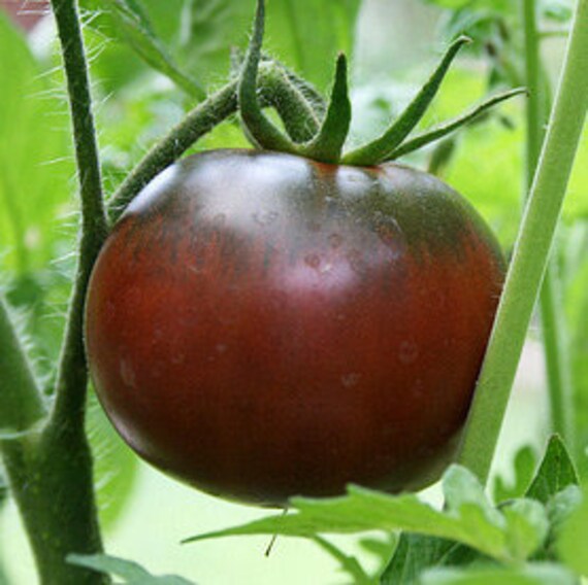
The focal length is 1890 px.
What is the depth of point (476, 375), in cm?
35.3
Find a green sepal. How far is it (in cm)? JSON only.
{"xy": [451, 125], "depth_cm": 35.4}
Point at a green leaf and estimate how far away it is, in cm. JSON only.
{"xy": [397, 515], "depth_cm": 30.2}
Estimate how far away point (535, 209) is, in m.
0.341
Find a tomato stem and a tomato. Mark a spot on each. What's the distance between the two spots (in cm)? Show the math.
Tomato stem: at (209, 118), depth ≈ 36.8 cm
Tomato: at (293, 323), depth ≈ 33.7 cm
Difference in the image plane ≈ 4.3 cm
Depth difference = 36.8 − 33.7 = 3.1 cm
Total distance = √(difference in the image plane² + depth difference²) = √(4.3² + 3.1²) = 5.3 cm
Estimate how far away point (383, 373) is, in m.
0.341
